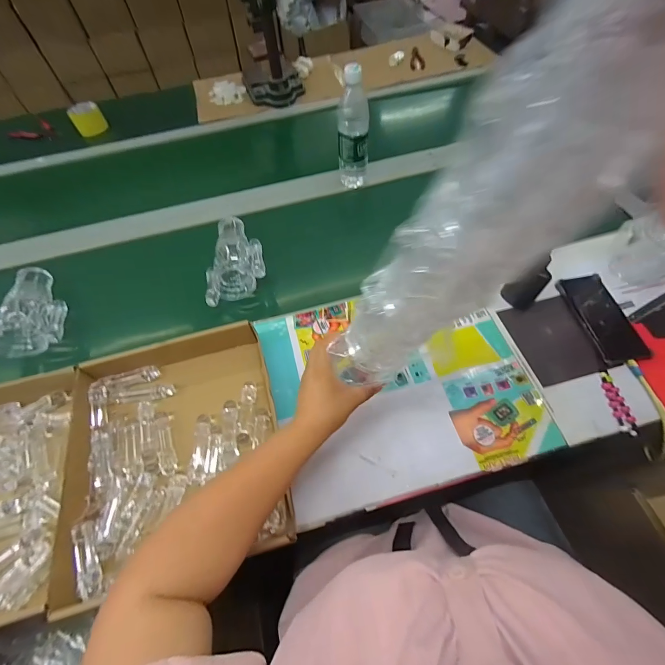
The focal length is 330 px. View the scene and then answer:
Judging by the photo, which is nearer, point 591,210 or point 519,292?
point 591,210

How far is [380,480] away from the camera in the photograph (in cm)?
46.1

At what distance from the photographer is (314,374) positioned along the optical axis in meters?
0.408

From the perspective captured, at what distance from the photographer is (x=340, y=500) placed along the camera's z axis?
45.2 centimetres

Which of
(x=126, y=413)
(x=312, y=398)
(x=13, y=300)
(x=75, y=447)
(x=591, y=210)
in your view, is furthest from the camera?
(x=13, y=300)

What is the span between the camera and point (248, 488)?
0.350 metres

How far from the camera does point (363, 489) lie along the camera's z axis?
0.456 meters

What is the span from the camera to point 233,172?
1538 millimetres

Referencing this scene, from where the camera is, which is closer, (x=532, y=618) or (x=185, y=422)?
(x=532, y=618)

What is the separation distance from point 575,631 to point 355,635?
138 millimetres

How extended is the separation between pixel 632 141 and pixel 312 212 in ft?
1.838

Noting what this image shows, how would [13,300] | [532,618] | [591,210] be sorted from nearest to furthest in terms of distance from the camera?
1. [591,210]
2. [532,618]
3. [13,300]

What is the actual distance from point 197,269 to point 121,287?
16.1cm

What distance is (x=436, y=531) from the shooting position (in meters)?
0.451

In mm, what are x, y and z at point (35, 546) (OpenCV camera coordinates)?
(-386, 278, 434)

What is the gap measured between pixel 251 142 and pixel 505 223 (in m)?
1.506

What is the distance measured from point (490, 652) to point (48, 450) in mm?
596

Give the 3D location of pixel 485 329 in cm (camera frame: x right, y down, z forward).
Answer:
(26.3, -0.6, 57.2)

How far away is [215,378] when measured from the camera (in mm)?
584

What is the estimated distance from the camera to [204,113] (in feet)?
3.313

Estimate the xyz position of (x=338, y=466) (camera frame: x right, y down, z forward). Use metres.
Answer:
(0.009, 0.188, 0.470)

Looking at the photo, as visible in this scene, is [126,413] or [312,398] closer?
[312,398]

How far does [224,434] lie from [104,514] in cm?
16.9
